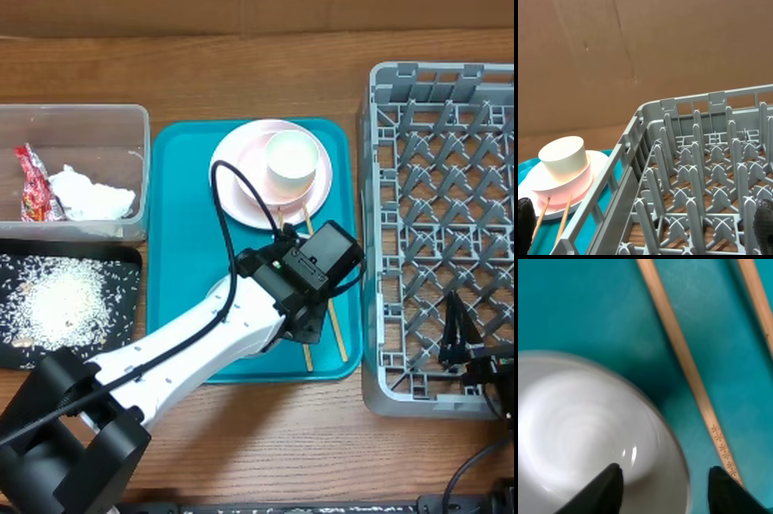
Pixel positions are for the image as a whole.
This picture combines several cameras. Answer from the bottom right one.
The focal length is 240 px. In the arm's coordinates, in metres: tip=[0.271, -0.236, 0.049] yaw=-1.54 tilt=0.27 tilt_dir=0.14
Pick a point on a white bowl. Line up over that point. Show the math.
White bowl: pixel (541, 435)
Where the gripper would land: (666, 443)
Offset right in the picture ≈ -0.071 m
Offset up in the picture ≈ 0.001 m
Picture right, in the arm's axes = (cos(yaw), sin(yaw)) = (cos(-1.54), sin(-1.54)) = (0.031, -1.000)
Picture up, in the arm's axes = (-sin(yaw), cos(yaw)) = (1.000, 0.031)
Move = offset right × picture right + offset up × picture up = -0.071 × (0.031, -1.000) + 0.001 × (1.000, 0.031) = (-0.001, 0.071) m
Target = tip + move = (0.271, -0.236) + (-0.001, 0.071) = (0.270, -0.165) m
Distance to move = √((-0.001)² + 0.071²) = 0.071 m
Lined up to begin with (within 0.02 m)? 0.071 ≥ 0.02, so no
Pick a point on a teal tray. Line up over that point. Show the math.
Teal tray: pixel (577, 303)
Where the gripper would land: (666, 443)
Offset right in the picture ≈ -0.052 m
Offset up in the picture ≈ 0.075 m
Picture right, in the arm's axes = (cos(yaw), sin(yaw)) = (cos(-1.54), sin(-1.54)) = (0.031, -1.000)
Picture up, in the arm's axes = (-sin(yaw), cos(yaw)) = (1.000, 0.031)
Move = offset right × picture right + offset up × picture up = -0.052 × (0.031, -1.000) + 0.075 × (1.000, 0.031) = (0.073, 0.054) m
Target = tip + move = (0.271, -0.236) + (0.073, 0.054) = (0.344, -0.182) m
Distance to move = √(0.073² + 0.054²) = 0.091 m
Lined up to begin with (within 0.02 m)? 0.091 ≥ 0.02, so no
